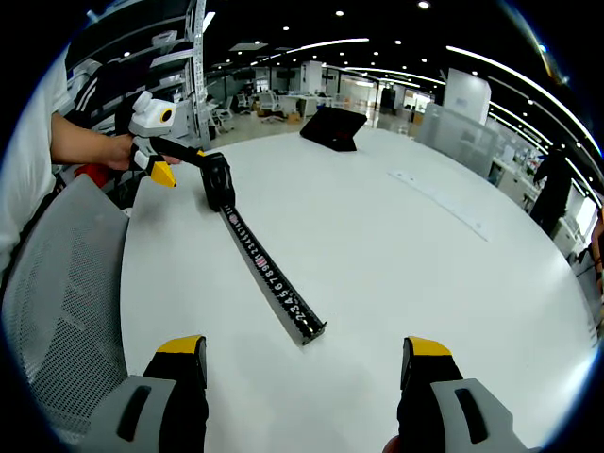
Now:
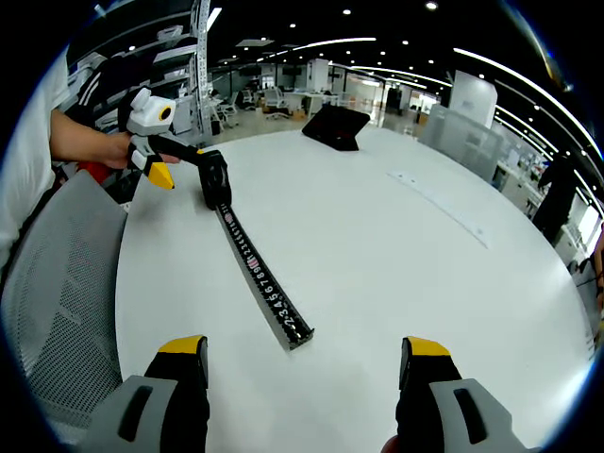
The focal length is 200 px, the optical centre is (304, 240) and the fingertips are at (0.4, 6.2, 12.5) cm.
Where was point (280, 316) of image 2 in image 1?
[292, 312]
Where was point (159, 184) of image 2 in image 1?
[161, 182]
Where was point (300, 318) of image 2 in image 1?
[312, 313]
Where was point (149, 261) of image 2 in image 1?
[153, 261]
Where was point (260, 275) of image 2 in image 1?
[269, 273]
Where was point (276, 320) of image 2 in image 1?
[287, 316]
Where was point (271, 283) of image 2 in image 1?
[280, 280]
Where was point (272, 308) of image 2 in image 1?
[282, 304]
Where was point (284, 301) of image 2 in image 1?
[295, 297]
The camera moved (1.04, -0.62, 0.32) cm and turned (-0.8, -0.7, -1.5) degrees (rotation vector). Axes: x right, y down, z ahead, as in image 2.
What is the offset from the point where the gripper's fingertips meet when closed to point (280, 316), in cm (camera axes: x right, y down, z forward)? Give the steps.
Match in image 1: (292, 312)
Lens distortion: small
Corrected for the turn = (292, 312) rotated by (0.8, 0.7, 1.5) degrees = (293, 309)
Parallax in x = 293 - 280 = 13 px
Pixels from centre = 293 - 304 = -11 px
Depth = (focal length · move right - pixels from centre · move ahead) / parallax = (200 · 1.04 - (-11) · 0.32) / 13 = (208 - (-3.52)) / 13 = 211.52 / 13 = 16.3 cm
Right of the camera ≈ -2.1 cm
Down from the camera ≈ 6.6 cm
From the fingertips = (right, down, depth) - fingertips = (-2.1, 6.6, 16.3) - (0.4, 6.2, 12.5) = (-2.5, 0.4, 3.8) cm
Between the fingers? no
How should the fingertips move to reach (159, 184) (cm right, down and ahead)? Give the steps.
Match in image 1: (161, 182)
Lens distortion: too large to triangulate
Depth ≈ 20.4 cm
Right of the camera ≈ -19.1 cm
Down from the camera ≈ -7.3 cm
From the fingertips = (right, down, depth) - fingertips = (-19.1, -7.3, 20.4) - (0.4, 6.2, 12.5) = (-19.5, -13.5, 7.9) cm
Between the fingers? no
